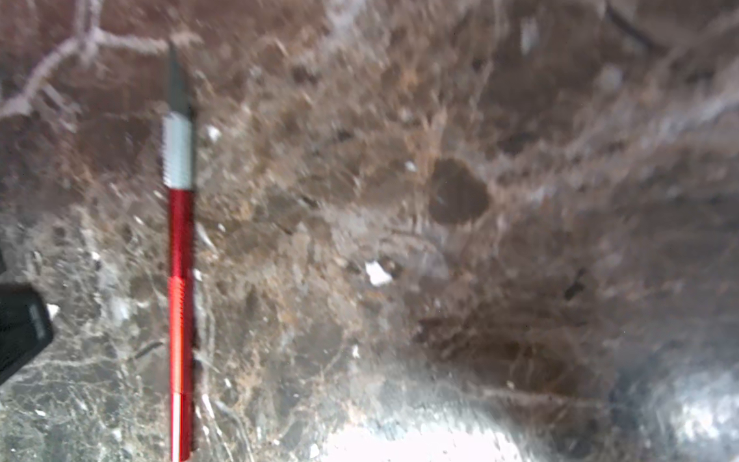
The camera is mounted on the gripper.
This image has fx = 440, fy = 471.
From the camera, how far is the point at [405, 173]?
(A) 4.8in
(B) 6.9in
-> A
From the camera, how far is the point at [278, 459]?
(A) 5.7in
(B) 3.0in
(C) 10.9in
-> A
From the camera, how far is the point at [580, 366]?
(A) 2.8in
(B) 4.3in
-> B
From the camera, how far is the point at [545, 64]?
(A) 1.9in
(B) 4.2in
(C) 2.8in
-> B
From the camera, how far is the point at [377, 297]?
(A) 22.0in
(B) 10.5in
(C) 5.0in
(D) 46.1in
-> C
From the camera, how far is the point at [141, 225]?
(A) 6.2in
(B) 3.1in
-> A
